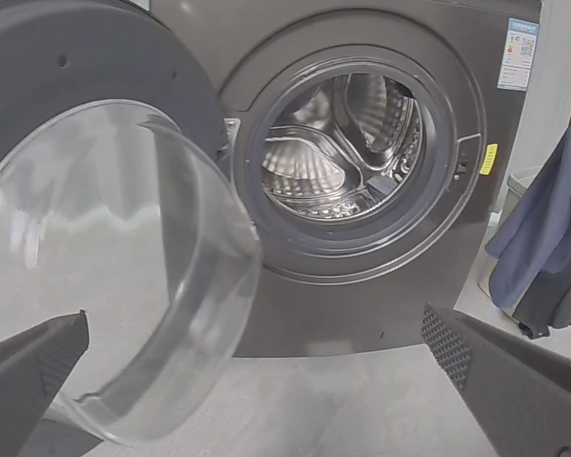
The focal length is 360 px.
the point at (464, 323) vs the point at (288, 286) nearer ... the point at (464, 323)
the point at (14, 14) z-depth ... 14.6 centimeters
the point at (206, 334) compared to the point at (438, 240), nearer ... the point at (206, 334)
